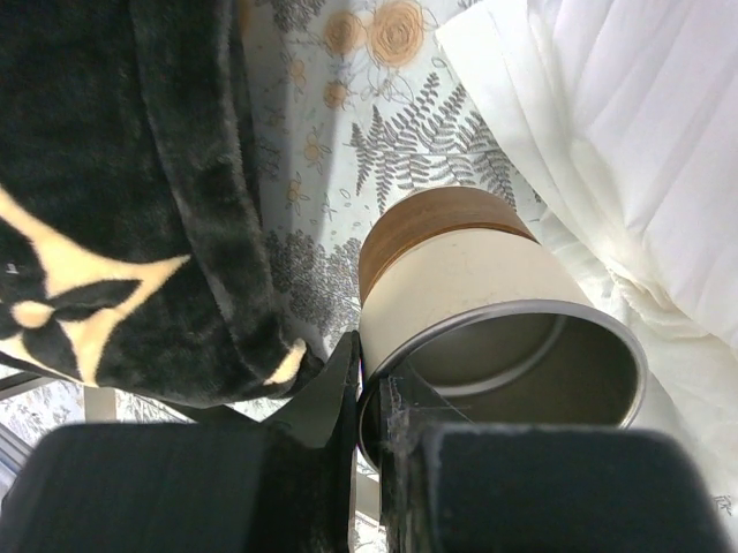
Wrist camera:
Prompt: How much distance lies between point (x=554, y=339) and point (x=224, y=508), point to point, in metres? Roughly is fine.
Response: 0.15 metres or so.

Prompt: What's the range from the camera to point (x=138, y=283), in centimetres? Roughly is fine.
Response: Around 25 centimetres.

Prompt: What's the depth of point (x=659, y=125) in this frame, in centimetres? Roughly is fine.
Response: 18 centimetres from the camera.

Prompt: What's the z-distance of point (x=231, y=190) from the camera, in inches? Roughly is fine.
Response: The camera is 10 inches from point (x=231, y=190).

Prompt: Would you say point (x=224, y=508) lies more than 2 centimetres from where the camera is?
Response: yes

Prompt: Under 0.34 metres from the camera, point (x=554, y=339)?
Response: yes

